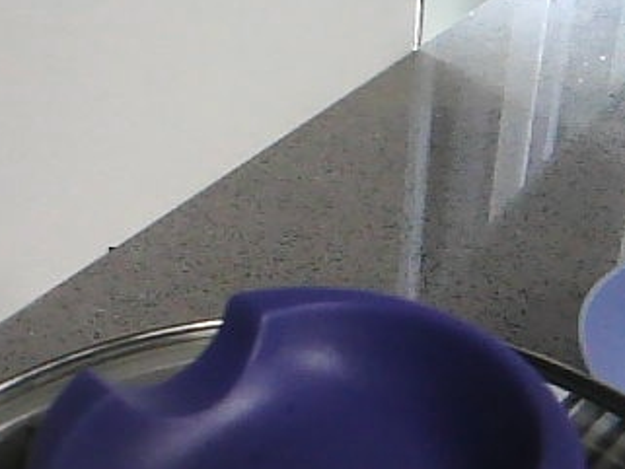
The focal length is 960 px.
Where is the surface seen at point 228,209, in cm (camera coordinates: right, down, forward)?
(-4.5, -1.4, 52.5)

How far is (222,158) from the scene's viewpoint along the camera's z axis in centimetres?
55.0

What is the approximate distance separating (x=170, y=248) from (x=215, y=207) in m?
0.045

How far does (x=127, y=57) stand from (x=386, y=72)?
0.928ft

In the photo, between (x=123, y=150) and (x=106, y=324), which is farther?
(x=123, y=150)

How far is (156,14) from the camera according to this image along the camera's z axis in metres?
0.463

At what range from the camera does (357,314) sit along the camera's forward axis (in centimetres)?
12.6

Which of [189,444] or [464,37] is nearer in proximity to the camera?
[189,444]

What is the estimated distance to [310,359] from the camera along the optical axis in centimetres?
12.3

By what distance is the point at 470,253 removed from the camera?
0.496 meters

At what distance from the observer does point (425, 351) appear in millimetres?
123

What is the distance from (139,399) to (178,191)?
1.353 ft

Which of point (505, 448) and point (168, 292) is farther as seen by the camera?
point (168, 292)

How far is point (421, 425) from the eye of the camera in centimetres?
11.6

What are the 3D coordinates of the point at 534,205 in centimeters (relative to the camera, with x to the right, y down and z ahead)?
(12.7, -1.7, 54.0)

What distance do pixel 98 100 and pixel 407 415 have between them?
1.167ft

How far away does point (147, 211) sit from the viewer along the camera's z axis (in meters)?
0.505

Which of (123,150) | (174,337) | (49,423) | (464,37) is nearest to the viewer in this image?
(49,423)

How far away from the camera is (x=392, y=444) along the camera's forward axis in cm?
11.4

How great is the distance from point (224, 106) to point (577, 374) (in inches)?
14.88

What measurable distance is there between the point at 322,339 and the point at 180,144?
398 millimetres

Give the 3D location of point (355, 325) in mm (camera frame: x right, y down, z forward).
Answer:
(6, 12, 125)

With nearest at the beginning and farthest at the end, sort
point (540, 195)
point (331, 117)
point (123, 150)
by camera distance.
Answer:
point (123, 150)
point (540, 195)
point (331, 117)
